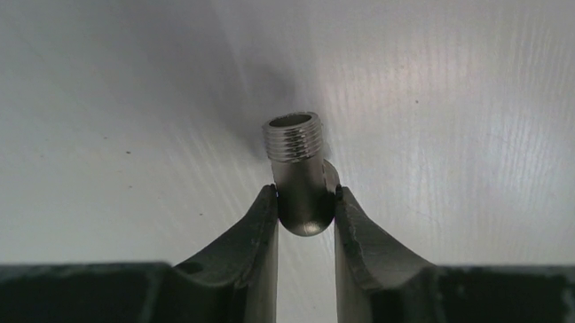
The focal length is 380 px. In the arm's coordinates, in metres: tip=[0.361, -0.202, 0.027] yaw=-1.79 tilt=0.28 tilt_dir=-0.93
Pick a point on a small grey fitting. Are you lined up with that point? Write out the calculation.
Small grey fitting: at (306, 178)
Going straight down, the gripper lands at: (308, 194)
Error right in the picture ≈ -0.001 m
Error up in the picture ≈ 0.015 m
Picture right, in the arm's axes = (cos(yaw), sin(yaw)) = (cos(-1.79), sin(-1.79)) = (-0.217, -0.976)
Picture up, in the arm's axes = (-sin(yaw), cos(yaw)) = (0.976, -0.217)
Move = error right × picture right + error up × picture up = -0.001 × (-0.217, -0.976) + 0.015 × (0.976, -0.217) = (0.015, -0.002) m
Target = tip + move = (0.361, -0.202) + (0.015, -0.002) = (0.376, -0.204) m
Length of the move = √(0.015² + (-0.002)²) = 0.015 m
Lined up (within 0.02 m)? 0.015 < 0.02, so yes
